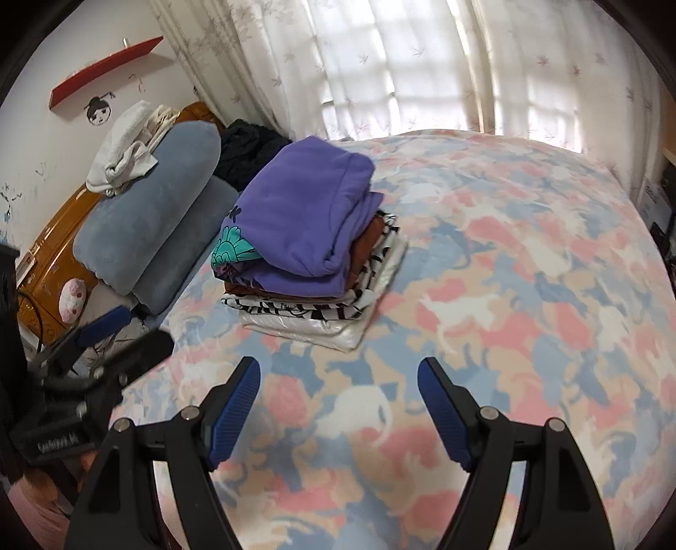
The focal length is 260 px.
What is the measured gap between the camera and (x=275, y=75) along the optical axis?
853mm

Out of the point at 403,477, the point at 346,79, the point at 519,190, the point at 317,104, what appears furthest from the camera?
the point at 317,104

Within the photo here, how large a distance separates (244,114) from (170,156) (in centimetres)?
78.2

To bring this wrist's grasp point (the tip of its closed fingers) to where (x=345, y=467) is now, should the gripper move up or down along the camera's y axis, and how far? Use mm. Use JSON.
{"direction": "down", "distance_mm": 211}

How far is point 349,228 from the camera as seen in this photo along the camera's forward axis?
1.133 ft

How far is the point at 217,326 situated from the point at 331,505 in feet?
1.504

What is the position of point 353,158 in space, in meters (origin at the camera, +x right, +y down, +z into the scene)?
(0.027, -0.221, 0.386)

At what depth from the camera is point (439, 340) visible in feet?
1.288

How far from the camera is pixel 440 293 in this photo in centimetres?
44.3

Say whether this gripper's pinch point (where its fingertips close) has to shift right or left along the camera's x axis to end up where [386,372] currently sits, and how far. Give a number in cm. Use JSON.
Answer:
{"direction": "right", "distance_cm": 7.5}

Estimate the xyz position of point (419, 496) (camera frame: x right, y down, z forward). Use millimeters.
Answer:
(109, 270, 256)

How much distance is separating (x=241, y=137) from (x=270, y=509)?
134.4cm

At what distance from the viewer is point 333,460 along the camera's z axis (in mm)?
324

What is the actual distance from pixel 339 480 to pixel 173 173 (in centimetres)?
83.5

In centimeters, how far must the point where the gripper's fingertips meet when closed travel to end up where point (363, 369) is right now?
29.3

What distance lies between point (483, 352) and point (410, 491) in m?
0.234

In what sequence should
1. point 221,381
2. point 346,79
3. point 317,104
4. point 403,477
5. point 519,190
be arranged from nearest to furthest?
point 403,477
point 221,381
point 519,190
point 346,79
point 317,104

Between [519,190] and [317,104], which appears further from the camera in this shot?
[317,104]

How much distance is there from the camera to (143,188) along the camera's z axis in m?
0.537

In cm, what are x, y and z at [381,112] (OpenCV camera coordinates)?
(20.1, -83.5, 97.3)

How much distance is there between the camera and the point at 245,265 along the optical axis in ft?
1.227

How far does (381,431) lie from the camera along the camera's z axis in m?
0.333

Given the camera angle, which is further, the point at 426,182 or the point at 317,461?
the point at 426,182

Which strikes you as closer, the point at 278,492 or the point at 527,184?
the point at 278,492

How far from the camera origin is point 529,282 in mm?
389

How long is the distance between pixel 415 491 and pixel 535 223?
23.11 inches

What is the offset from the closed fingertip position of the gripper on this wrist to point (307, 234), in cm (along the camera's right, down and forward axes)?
(-4.1, -11.5, 20.8)
